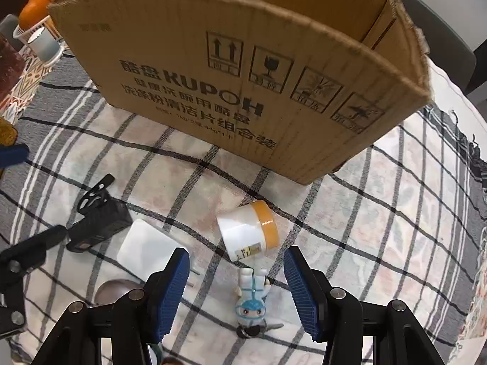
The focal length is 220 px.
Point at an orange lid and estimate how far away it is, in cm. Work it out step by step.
Location: (264, 215)
Endpoints: (258, 200), (275, 246)
Size in pixels = √((275 - 258)² + (246 - 200)²) = 49 px
Actual size ≈ 3.8 cm
Depth = focal length · actual size / size in pixels = 220 · 3.8 / 49 = 17.1 cm
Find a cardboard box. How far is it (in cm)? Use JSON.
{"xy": [286, 60], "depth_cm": 6.8}
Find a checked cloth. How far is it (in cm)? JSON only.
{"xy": [392, 226], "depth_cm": 19.7}
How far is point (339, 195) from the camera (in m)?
0.199
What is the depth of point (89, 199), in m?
0.180
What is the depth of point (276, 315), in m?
0.177
